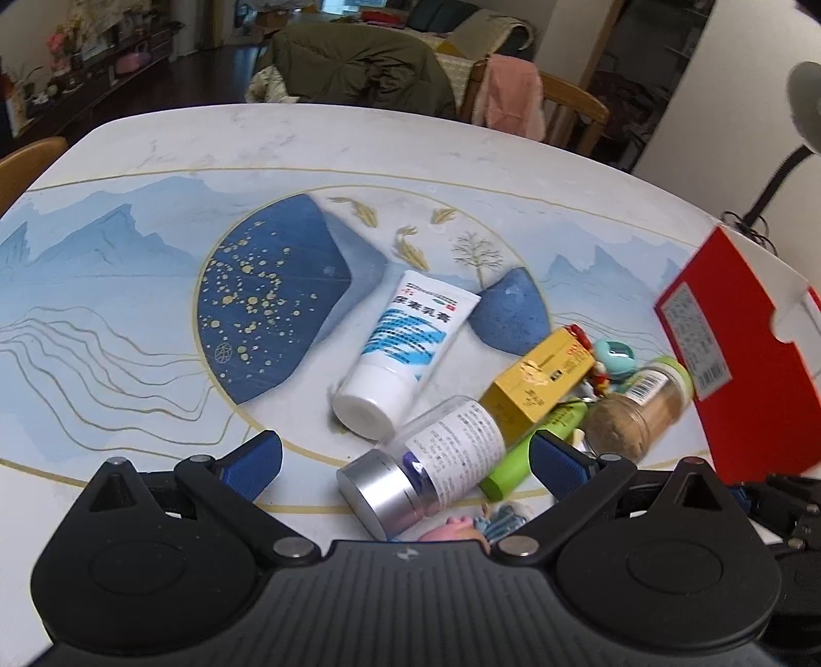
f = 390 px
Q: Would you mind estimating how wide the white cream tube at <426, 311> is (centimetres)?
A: I'd put it at 3.7 centimetres.
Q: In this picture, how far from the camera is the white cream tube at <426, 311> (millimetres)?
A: The camera is 225 millimetres from the white cream tube at <426, 311>.
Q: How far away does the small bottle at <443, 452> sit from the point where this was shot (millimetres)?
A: 153 millimetres or so.
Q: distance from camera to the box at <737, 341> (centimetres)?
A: About 21.8 centimetres from the camera.
